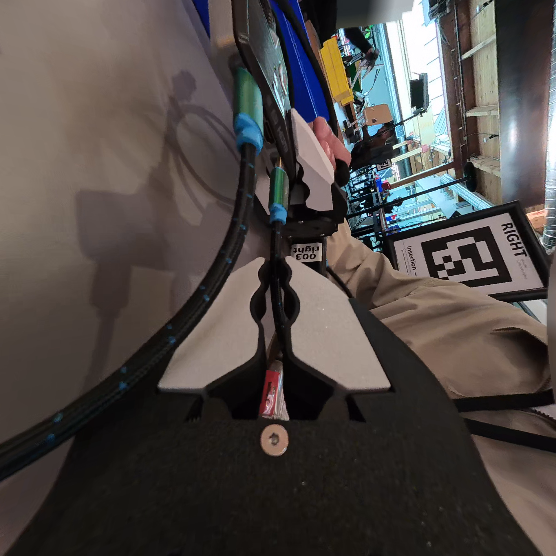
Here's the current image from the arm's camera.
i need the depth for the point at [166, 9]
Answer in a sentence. Measured from the camera, the point at [166, 9] is 25.2 centimeters away.
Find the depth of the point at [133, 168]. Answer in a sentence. Measured from the camera, the point at [133, 168] is 17.6 centimeters away.
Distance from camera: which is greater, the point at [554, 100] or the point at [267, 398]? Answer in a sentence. Between the point at [554, 100] and the point at [267, 398], the object deeper in the scene is the point at [554, 100].
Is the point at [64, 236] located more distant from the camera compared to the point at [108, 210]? no
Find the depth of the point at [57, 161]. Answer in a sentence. From where the picture was taken, the point at [57, 161] is about 13.5 centimeters away.
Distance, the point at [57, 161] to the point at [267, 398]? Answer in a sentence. In the real scene, the point at [57, 161] and the point at [267, 398] are separated by 25.6 centimeters, point to point.
